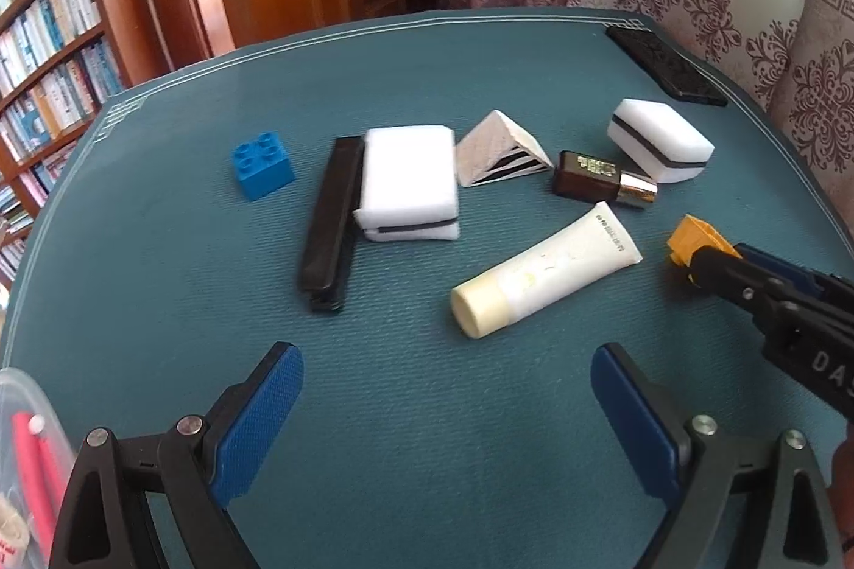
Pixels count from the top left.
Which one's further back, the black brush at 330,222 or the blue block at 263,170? blue block
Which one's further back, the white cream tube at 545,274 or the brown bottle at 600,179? brown bottle
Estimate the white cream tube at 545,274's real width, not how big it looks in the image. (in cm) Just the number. 2.6
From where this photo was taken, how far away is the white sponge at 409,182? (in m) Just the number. 0.170
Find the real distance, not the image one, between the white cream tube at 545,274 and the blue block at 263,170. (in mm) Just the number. 159
